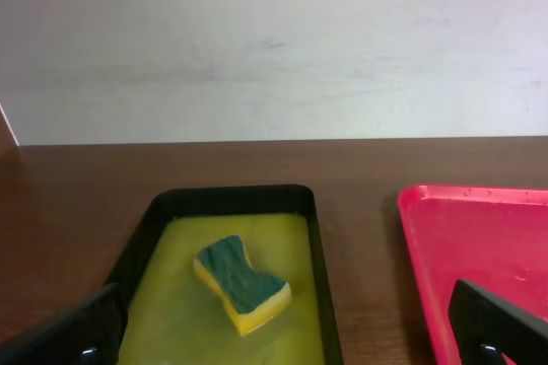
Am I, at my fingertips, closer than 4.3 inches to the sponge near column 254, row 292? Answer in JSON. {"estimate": false}
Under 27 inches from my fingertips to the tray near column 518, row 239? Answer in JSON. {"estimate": true}
